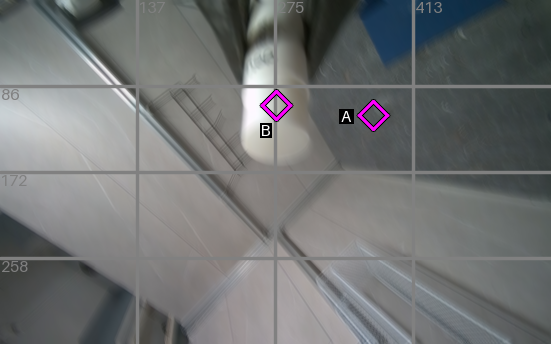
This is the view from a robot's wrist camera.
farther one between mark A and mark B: mark A
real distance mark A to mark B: 58.3 centimetres
